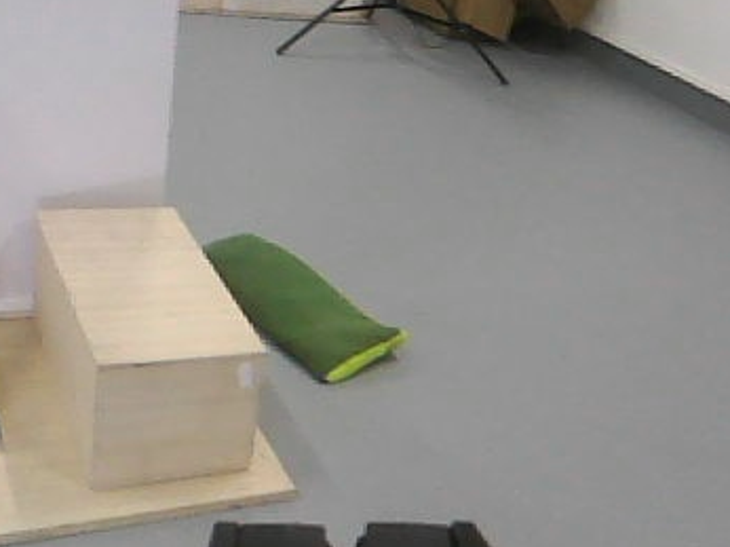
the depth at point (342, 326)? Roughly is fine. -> roughly 186 cm
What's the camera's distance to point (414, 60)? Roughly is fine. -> roughly 389 cm
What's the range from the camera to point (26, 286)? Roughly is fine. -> roughly 175 cm
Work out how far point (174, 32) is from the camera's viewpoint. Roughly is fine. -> roughly 168 cm
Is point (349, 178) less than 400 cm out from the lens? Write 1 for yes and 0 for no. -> 1
